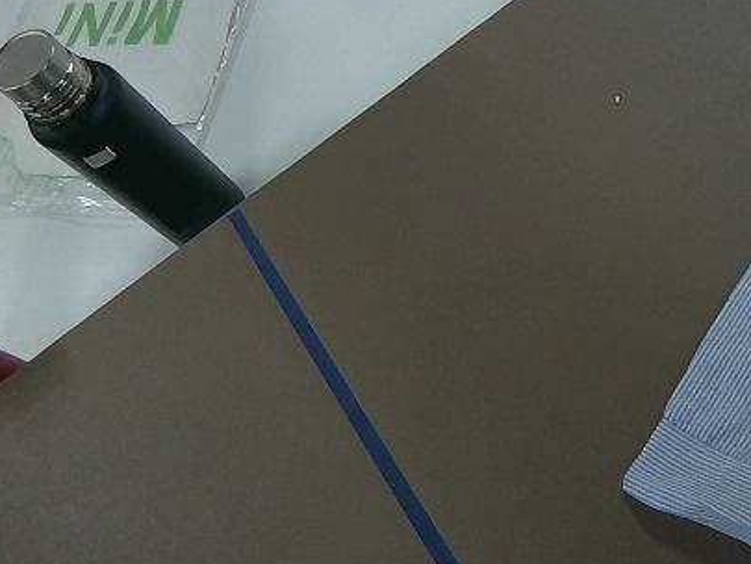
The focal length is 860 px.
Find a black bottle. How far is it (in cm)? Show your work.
Position in the image: (82, 110)
Endpoints: (77, 170), (144, 100)
Apparent size = √((144 - 77)² + (170 - 100)²) = 97 px
Real size ≈ 6.6 cm
Distance from the camera = focal length · real size / apparent size = 860 · 6.6 / 97 = 58.5 cm
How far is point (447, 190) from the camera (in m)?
0.57
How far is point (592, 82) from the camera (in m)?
0.58
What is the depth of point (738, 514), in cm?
41.5
